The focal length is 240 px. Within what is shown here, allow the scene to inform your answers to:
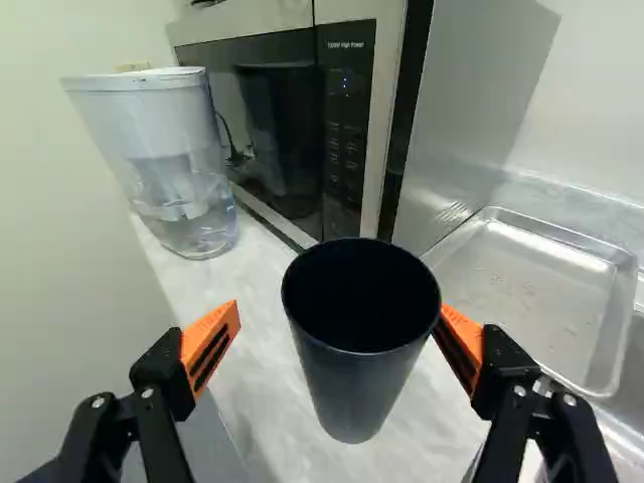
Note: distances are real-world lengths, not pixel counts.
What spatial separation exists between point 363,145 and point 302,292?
13.4 centimetres

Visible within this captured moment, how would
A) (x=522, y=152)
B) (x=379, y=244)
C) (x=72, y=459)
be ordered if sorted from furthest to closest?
(x=522, y=152) > (x=379, y=244) > (x=72, y=459)

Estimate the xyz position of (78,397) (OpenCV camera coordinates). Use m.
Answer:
(-0.851, 0.479, 0.766)

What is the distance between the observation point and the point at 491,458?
8.1cm

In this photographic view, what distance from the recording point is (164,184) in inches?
13.21

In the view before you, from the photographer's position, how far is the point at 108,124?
27.3cm

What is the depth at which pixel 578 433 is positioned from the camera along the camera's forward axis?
8.6cm

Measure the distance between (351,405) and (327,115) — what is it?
0.758 feet

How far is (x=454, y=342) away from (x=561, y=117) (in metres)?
0.500

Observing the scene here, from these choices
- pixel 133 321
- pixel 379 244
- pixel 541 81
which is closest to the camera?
pixel 379 244

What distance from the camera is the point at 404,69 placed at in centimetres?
15.9

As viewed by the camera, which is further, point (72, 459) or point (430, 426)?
point (430, 426)

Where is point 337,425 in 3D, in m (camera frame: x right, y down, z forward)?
(0.003, 0.131, 0.182)

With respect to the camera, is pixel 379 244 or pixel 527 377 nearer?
pixel 527 377

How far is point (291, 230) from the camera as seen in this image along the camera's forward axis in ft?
1.247

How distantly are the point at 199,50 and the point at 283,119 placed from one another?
217 millimetres

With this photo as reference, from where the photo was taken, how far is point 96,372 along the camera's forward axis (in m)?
0.765

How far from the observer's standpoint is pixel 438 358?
10.61 inches

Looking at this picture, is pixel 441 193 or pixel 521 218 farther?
pixel 521 218

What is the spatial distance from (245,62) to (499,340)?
14.37 inches

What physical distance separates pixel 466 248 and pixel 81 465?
1.548ft

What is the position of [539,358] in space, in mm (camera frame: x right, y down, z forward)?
(226, 114, 258)

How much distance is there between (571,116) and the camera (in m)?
0.387
